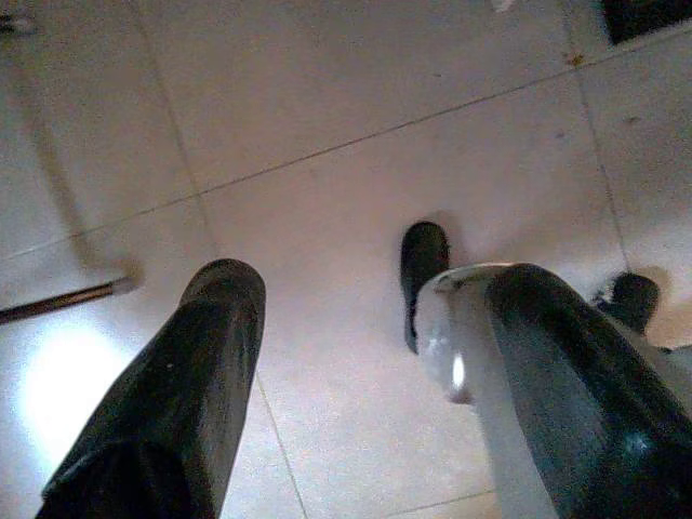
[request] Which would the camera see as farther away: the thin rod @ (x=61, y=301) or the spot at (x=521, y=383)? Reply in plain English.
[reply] Comparing the spot at (x=521, y=383) and the thin rod @ (x=61, y=301), the more distant object is the thin rod @ (x=61, y=301).
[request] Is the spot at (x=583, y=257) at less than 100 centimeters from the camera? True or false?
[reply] True.
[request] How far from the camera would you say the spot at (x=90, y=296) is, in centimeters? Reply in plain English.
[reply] From the lens, the spot at (x=90, y=296) is about 65.2 centimeters away.
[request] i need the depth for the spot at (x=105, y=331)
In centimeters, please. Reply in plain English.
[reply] From the lens, the spot at (x=105, y=331) is about 70.7 centimeters away.
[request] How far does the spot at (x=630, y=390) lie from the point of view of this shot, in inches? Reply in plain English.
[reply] The spot at (x=630, y=390) sits 2.4 inches from the camera.
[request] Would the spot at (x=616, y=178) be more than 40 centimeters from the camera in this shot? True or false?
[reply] True.
